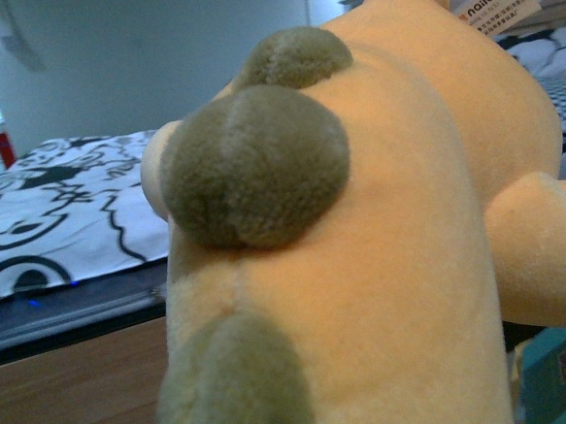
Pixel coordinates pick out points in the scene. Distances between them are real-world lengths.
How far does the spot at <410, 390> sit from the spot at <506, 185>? 8.0 centimetres or so.
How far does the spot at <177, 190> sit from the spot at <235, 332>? 2.9 centimetres or so.
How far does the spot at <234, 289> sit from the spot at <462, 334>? 4.7 centimetres or so.
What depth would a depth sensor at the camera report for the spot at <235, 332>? 7.1 centimetres, roughly.
